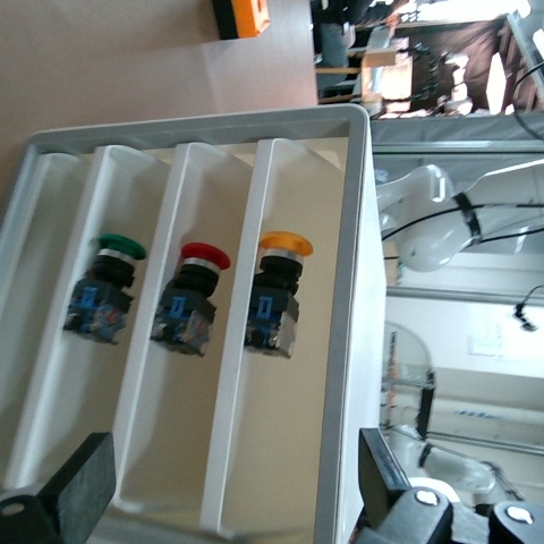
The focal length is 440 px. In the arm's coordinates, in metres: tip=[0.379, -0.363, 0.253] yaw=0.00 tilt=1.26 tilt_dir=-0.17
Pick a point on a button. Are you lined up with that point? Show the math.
Button: at (274, 292)
Where the gripper would land if lowered vertically: left of the picture
Offset right in the picture ≈ 0.123 m
Offset up in the picture ≈ 0.022 m
Picture right, in the arm's axes = (cos(yaw), sin(yaw)) = (cos(0.00), sin(0.00)) = (1.000, 0.000)
Picture up, in the arm's axes = (-sin(yaw), cos(yaw)) = (0.000, 1.000)
Move = offset right · picture right + offset up · picture up = 0.123 · (1.000, 0.000) + 0.022 · (0.000, 1.000) = (0.123, 0.022) m
Goal = tip + move = (0.379, -0.363) + (0.123, 0.022) = (0.502, -0.341) m
Length of the move = √(0.123² + 0.022²) = 0.125 m
Lined up (within 0.02 m)? 0.125 ≥ 0.02, so no
